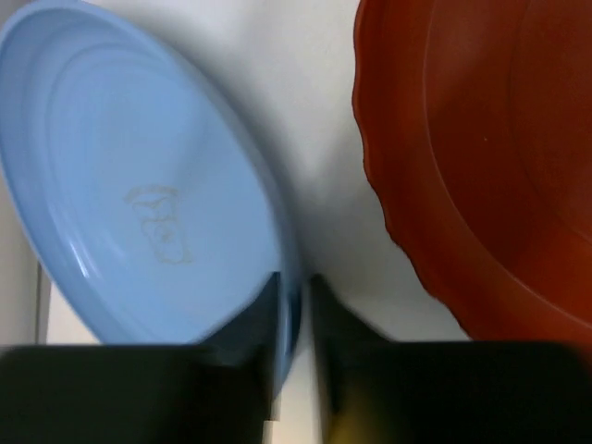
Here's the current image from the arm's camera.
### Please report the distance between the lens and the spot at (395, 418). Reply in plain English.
Estimated at 37 mm.

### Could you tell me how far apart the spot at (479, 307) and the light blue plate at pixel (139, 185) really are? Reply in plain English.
About 152 mm.

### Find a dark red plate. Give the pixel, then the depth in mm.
(490, 166), 96 mm

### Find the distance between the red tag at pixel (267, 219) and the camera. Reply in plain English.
No red tag in view, so I can't say.

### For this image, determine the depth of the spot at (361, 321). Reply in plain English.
That's 93 mm.

